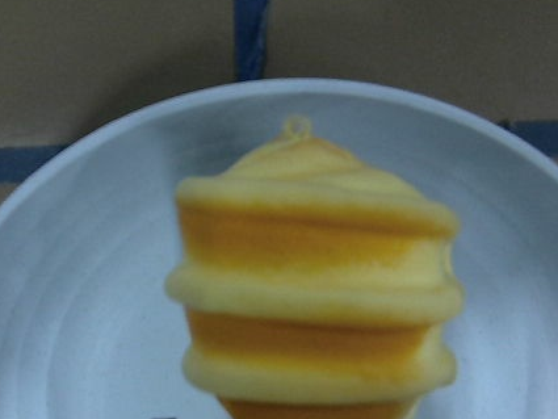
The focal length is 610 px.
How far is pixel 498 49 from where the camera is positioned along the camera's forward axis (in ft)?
0.549

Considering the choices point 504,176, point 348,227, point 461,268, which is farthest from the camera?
point 461,268

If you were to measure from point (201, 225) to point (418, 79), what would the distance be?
82 millimetres

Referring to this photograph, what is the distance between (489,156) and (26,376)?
0.455ft

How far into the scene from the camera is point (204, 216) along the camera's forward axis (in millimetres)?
115

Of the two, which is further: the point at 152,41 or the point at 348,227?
the point at 152,41

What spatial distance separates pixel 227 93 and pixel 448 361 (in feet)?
0.312

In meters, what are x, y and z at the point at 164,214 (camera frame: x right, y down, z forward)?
(-0.031, 0.001, 0.164)

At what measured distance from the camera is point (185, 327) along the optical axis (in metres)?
0.175

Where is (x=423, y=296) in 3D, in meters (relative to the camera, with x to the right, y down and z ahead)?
(0.028, 0.017, 0.121)

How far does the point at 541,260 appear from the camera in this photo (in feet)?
0.558

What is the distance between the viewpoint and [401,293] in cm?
11.7

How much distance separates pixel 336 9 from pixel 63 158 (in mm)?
80

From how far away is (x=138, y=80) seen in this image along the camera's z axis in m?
0.163

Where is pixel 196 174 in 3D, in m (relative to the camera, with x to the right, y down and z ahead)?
(-0.021, -0.009, 0.158)

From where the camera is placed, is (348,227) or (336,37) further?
(336,37)

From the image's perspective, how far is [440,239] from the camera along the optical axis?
13.5 cm

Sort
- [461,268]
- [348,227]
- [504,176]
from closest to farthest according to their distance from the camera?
1. [348,227]
2. [504,176]
3. [461,268]

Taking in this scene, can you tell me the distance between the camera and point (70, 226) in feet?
0.507

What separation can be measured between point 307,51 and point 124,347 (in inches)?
3.88

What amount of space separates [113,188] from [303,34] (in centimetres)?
6.4

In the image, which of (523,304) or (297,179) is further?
(523,304)

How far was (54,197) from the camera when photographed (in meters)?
0.144
